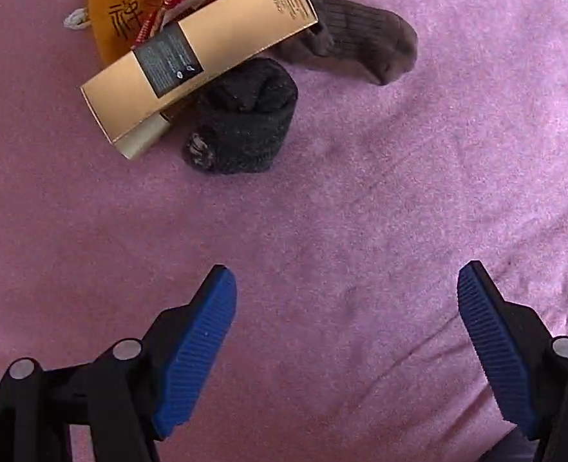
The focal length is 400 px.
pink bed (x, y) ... (474, 61)
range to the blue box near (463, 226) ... not in view
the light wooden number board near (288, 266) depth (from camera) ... not found
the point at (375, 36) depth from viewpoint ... 204 mm
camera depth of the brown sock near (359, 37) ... 204 mm
